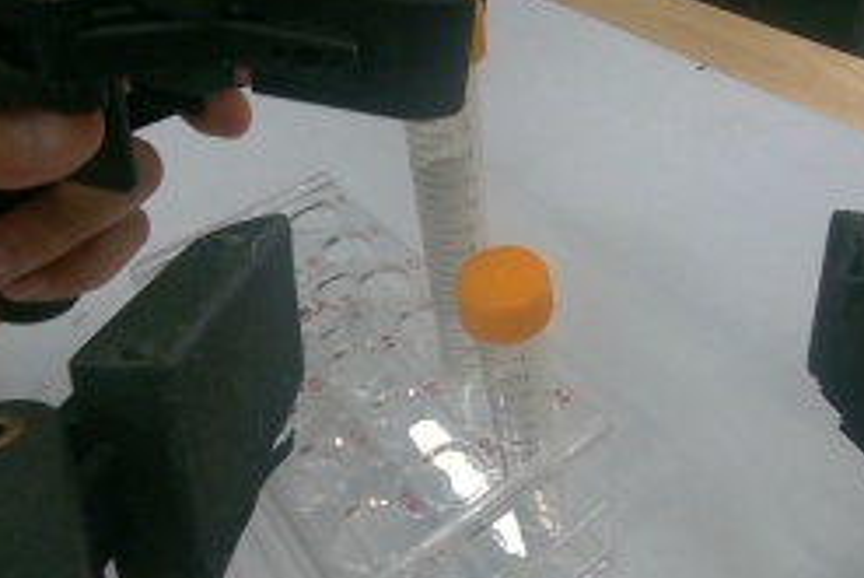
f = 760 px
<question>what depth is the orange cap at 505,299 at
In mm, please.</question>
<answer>159 mm.</answer>
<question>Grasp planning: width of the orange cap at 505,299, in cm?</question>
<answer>2.0 cm.</answer>
